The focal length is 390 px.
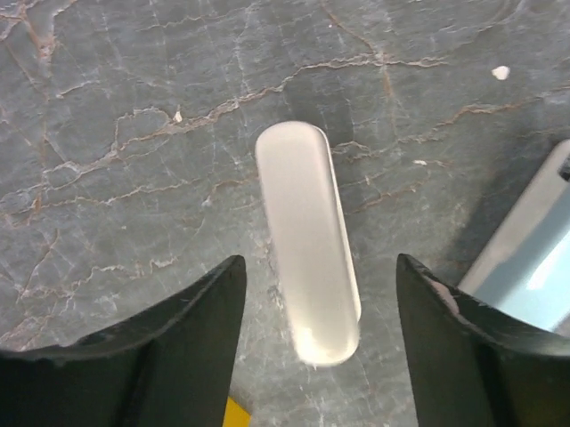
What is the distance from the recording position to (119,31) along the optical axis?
196mm

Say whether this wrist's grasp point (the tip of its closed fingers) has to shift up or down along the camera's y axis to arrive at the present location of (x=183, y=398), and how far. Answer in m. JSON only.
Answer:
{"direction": "down", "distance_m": 0.021}

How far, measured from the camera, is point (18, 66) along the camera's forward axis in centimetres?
20.9

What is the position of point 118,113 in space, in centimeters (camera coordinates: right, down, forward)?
(-8.4, -5.1, 20.5)

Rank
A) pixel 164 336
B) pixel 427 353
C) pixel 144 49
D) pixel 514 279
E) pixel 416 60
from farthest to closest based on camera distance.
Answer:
pixel 144 49 > pixel 416 60 > pixel 514 279 > pixel 427 353 > pixel 164 336

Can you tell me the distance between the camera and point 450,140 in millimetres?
179

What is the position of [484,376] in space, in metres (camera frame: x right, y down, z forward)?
(0.035, 0.028, 0.063)

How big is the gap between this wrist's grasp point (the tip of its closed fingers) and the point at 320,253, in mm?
10

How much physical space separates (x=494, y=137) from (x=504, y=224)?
0.143ft

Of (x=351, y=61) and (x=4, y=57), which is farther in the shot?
(x=4, y=57)

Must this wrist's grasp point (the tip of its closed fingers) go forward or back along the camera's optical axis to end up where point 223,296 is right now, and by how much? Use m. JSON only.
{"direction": "back", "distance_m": 0.033}

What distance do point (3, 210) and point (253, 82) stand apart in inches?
6.15

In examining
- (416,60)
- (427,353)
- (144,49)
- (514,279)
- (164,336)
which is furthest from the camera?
(144,49)

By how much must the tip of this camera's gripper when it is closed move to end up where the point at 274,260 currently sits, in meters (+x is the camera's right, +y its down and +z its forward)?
(-0.019, 0.006, 0.058)

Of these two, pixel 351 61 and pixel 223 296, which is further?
pixel 351 61

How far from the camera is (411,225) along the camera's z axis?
19.0 cm

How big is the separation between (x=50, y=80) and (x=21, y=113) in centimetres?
2.4

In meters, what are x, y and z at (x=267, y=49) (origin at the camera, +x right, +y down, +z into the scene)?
(-0.008, -0.079, 0.186)

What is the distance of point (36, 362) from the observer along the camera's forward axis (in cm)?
4.4

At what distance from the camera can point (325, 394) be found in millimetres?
217

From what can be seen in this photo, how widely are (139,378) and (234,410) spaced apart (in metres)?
0.180

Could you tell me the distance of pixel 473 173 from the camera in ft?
0.592

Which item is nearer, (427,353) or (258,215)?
(427,353)

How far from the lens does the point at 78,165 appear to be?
21.4 centimetres

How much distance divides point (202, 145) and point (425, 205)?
117 mm

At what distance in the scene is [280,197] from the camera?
157mm

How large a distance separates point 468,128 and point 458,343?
0.434 feet
